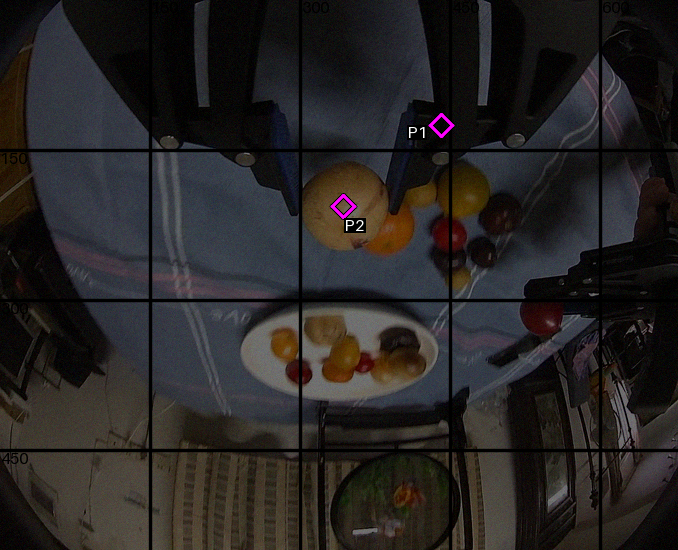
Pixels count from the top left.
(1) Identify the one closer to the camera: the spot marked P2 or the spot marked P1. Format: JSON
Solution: {"value": "spot marked P1"}
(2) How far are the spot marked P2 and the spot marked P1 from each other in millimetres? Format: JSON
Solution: {"value_mm": 50}
